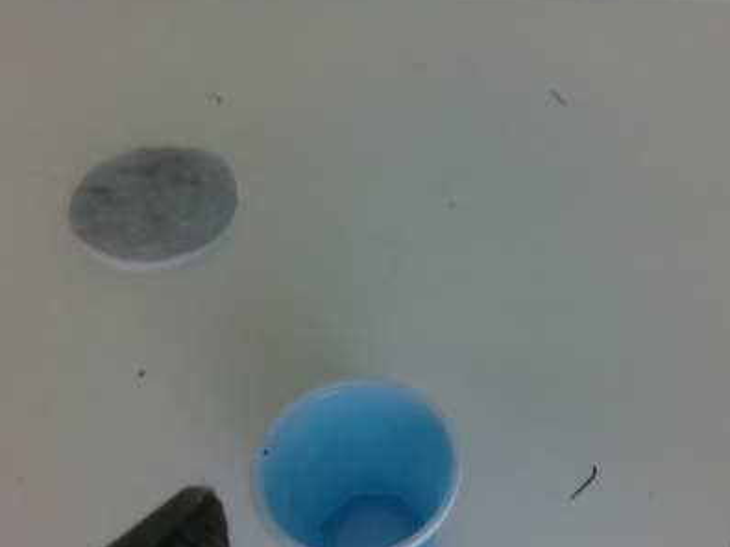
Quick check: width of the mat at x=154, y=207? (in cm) 9 centimeters
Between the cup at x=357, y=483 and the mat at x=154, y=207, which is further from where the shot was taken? The mat
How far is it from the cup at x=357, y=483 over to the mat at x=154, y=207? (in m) 0.21 meters
